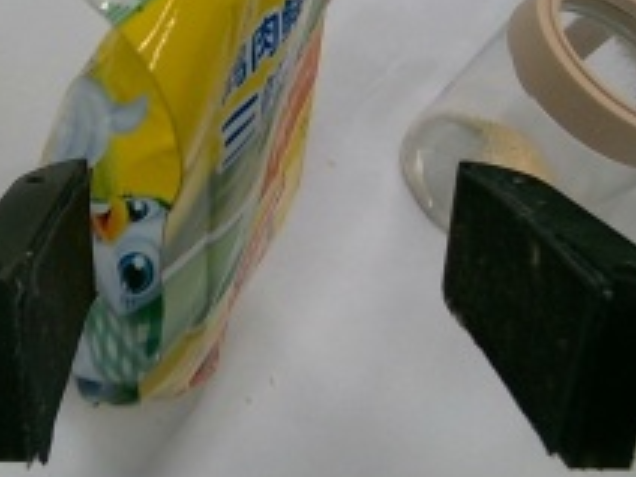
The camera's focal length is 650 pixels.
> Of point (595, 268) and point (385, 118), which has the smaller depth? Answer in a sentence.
Pretty sure it's point (595, 268).
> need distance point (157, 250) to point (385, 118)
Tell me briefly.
Straight line: 21.2 cm.
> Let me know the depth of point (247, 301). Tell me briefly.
Around 24.2 cm.
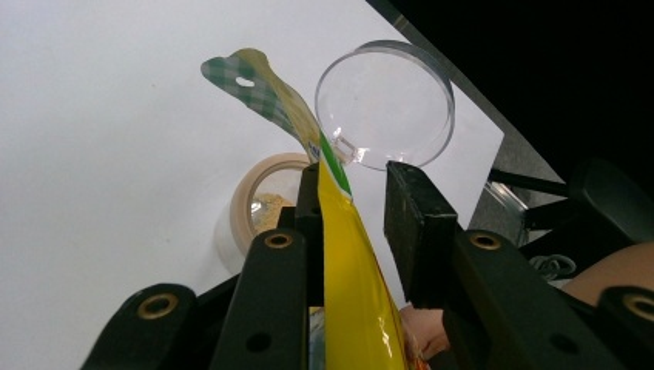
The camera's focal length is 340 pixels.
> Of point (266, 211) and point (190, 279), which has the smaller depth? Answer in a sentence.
Pretty sure it's point (190, 279).
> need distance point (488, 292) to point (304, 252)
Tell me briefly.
Straight line: 3.6 cm.
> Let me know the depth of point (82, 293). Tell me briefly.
Around 22.3 cm.
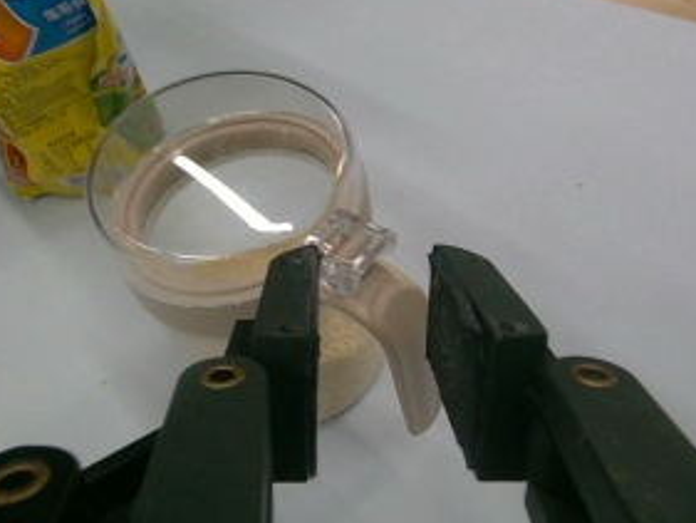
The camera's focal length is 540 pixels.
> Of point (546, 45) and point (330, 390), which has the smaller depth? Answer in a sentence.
Pretty sure it's point (330, 390).
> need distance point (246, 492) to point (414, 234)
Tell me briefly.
Straight line: 21.6 cm.
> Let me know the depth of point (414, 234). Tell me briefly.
Around 26.1 cm.
